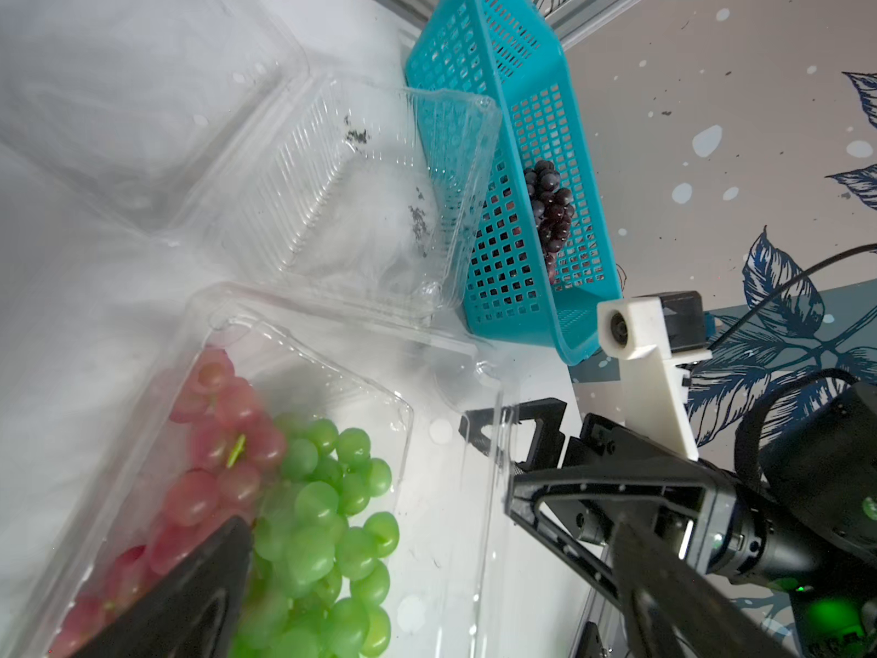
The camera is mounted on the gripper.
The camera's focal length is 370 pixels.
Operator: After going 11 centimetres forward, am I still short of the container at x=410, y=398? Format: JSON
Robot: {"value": true}
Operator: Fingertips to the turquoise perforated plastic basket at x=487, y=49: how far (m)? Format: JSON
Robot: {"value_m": 0.321}
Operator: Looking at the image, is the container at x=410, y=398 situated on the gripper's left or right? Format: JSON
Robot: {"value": "left"}
